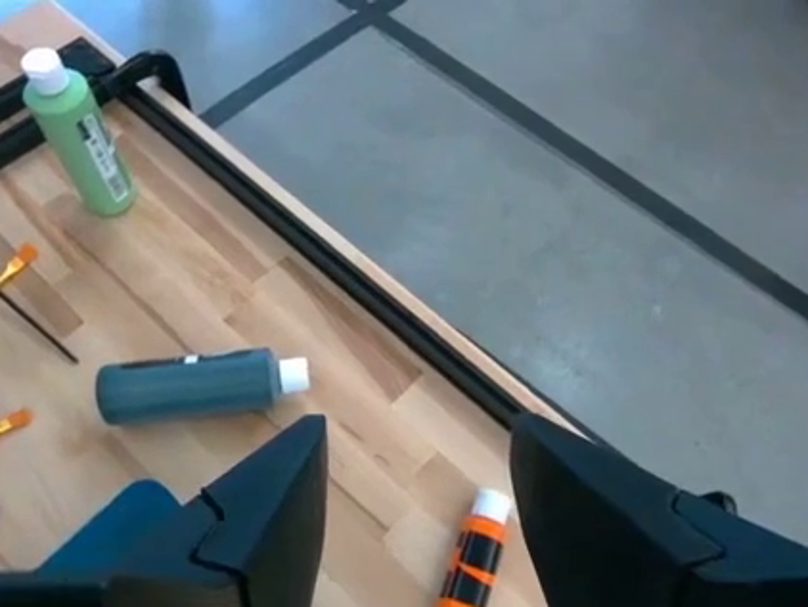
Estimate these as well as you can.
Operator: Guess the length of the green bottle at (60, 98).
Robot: It's about 0.16 m long.
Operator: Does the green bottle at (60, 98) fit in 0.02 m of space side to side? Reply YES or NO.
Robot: NO
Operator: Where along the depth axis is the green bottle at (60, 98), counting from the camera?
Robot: That's 0.49 m.
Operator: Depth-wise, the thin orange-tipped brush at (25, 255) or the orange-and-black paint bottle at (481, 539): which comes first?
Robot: Going with the orange-and-black paint bottle.
